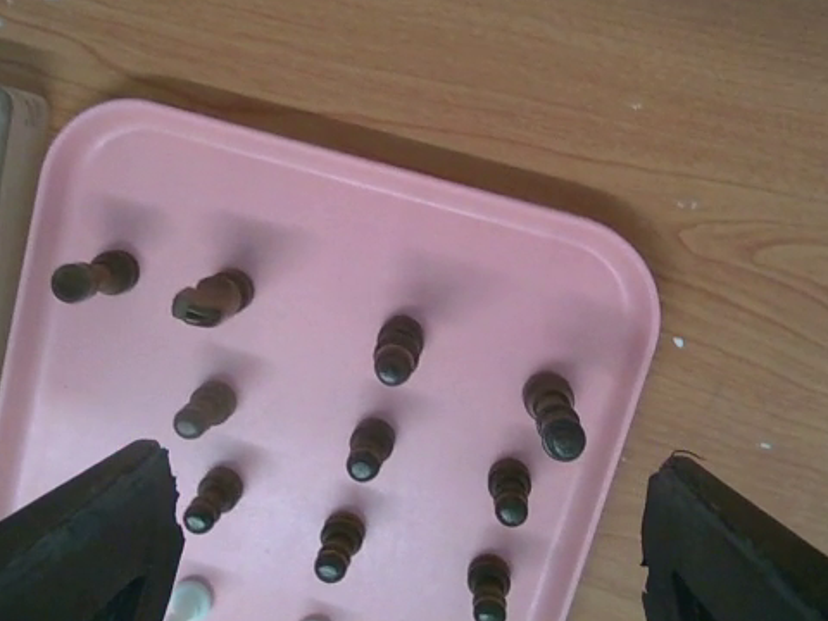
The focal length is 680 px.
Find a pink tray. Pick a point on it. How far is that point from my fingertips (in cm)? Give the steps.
Where the fingertips would meet: pixel (415, 488), depth ≈ 9.5 cm
Pink tray: pixel (520, 288), depth ≈ 23.6 cm
Forward = object depth − fingertip depth = 23.6 − 9.5 = 14.1 cm
Right of the fingertips ≈ 3.8 cm
Down from the fingertips ≈ -2.0 cm
Distance = √(forward² + right² + down²) = √(14.1² + 3.8² + (-2.0)²) = 14.7 cm
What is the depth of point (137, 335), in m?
0.253
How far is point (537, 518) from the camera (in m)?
0.245
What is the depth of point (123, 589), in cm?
8.1
